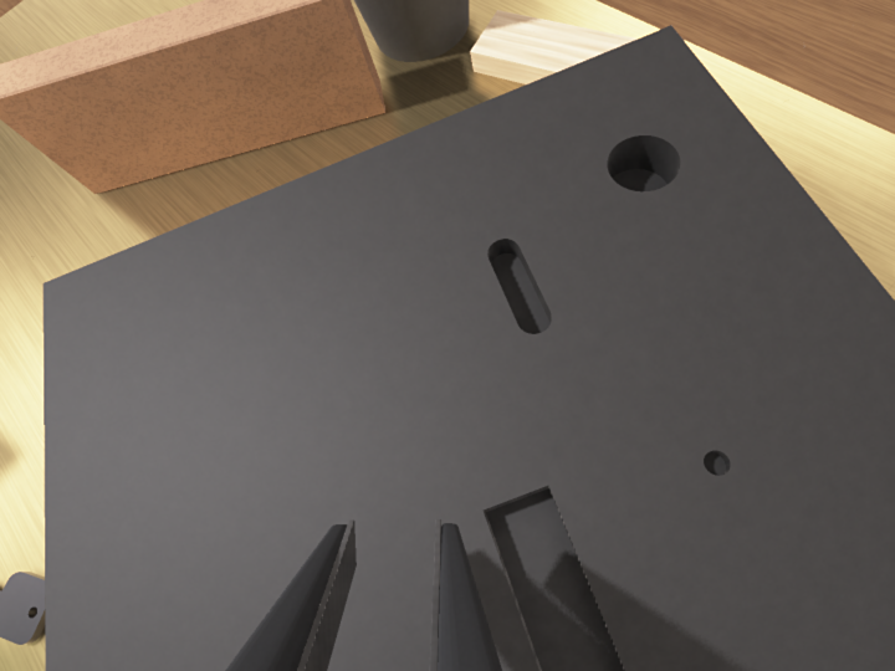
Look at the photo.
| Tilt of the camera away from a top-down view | 25 deg |
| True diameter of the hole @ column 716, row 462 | 5mm |
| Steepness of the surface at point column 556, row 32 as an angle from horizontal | 0 deg |
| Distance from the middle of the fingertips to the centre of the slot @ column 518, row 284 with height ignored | 66mm |
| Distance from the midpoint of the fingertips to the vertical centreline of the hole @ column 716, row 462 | 65mm |
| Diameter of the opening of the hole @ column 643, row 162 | 19mm |
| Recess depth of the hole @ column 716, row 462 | 3mm |
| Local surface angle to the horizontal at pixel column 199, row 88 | 90 deg |
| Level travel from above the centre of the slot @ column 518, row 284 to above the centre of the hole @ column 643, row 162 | 48mm |
